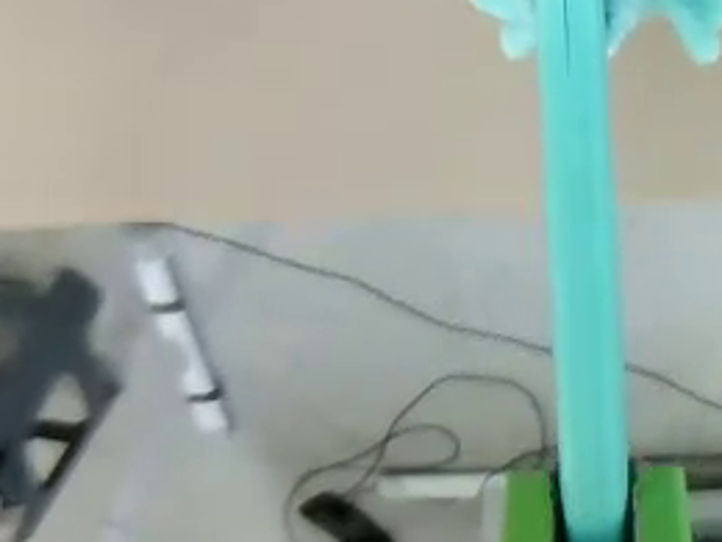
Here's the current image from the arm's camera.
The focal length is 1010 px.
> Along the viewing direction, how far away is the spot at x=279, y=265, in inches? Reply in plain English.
The spot at x=279, y=265 sits 68.2 inches from the camera.
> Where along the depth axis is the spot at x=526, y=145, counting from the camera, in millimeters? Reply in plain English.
From the viewpoint of this photo, the spot at x=526, y=145 is 485 millimeters away.
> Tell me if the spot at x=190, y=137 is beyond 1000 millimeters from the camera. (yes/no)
no
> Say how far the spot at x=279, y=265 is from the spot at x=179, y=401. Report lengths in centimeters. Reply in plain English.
Taking depth into account, the spot at x=279, y=265 and the spot at x=179, y=401 are 43.5 centimeters apart.
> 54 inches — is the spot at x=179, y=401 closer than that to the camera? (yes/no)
no
